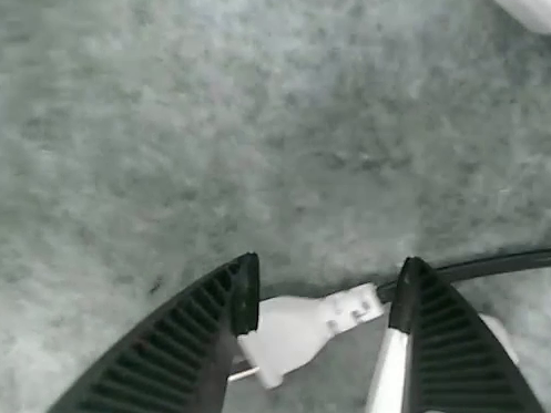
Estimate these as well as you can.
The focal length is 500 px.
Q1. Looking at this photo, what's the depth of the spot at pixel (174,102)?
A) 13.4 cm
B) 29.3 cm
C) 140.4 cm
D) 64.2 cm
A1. A) 13.4 cm

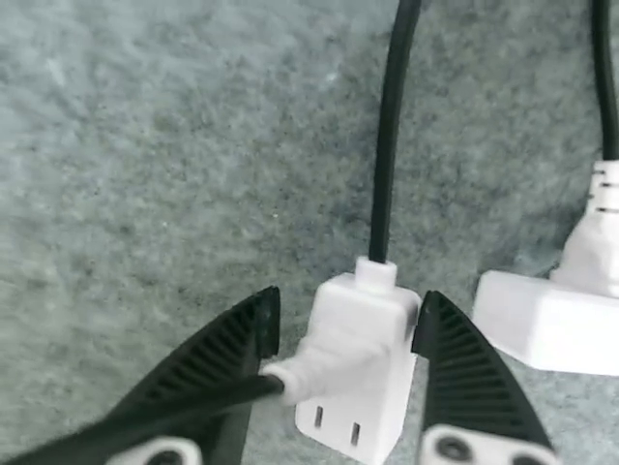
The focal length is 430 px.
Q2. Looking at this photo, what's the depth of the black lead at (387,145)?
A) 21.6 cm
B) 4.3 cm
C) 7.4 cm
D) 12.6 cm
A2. D) 12.6 cm

